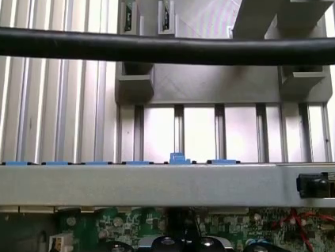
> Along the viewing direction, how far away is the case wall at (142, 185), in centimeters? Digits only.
12.3
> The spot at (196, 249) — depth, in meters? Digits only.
0.111
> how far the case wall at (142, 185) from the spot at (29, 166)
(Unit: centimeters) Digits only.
4.8
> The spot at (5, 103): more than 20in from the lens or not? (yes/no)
No
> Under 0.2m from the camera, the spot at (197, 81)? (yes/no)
No
